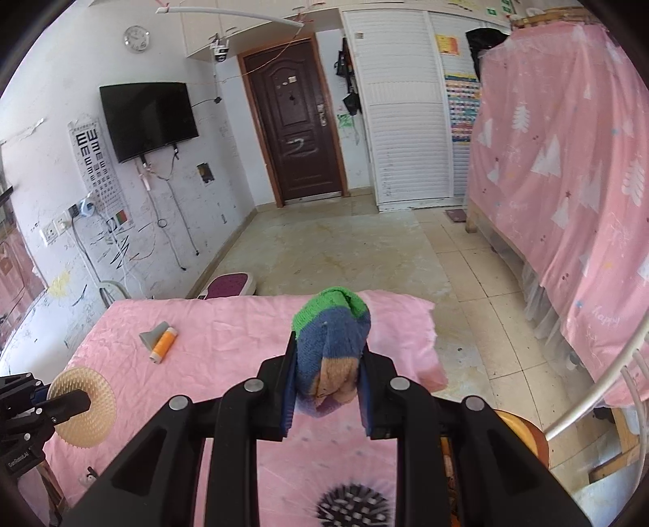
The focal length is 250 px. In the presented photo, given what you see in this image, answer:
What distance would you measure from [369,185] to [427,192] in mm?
805

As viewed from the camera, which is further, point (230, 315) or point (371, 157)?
point (371, 157)

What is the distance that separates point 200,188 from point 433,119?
2126 mm

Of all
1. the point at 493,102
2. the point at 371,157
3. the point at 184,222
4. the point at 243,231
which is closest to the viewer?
the point at 493,102

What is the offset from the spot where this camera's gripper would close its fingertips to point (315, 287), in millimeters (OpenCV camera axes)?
(-66, 31, 1456)

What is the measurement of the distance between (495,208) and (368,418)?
64.77 inches

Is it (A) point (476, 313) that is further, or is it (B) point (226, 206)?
(B) point (226, 206)

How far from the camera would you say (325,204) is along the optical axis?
2.729m

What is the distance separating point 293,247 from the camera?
2070 mm

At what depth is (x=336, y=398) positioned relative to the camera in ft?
0.307

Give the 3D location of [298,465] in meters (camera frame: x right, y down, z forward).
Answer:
(-0.020, 0.139, 0.144)

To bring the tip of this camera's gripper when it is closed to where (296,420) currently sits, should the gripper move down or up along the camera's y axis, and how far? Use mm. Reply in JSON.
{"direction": "down", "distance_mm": 82}

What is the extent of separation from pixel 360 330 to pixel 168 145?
2032mm

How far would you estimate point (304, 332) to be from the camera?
3.95 inches

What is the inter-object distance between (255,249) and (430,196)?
1737 mm

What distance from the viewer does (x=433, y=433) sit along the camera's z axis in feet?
0.179

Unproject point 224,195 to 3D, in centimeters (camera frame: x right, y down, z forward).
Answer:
(-102.0, -81.4, 226.5)

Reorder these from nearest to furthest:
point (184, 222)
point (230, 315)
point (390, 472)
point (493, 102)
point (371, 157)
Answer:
point (390, 472)
point (230, 315)
point (493, 102)
point (184, 222)
point (371, 157)

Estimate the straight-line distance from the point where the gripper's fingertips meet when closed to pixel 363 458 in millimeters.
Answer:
100

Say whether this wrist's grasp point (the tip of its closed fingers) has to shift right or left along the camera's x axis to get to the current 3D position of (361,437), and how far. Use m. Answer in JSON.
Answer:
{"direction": "right", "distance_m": 0.026}

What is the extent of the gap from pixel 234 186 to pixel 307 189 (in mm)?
878

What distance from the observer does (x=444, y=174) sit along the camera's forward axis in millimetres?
2028

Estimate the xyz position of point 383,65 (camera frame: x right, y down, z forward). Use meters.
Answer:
(0.481, -1.765, 1.486)

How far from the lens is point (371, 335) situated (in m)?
0.240

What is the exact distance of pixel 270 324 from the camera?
28.5cm

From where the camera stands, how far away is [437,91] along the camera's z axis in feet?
5.115

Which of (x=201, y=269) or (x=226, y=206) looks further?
(x=226, y=206)
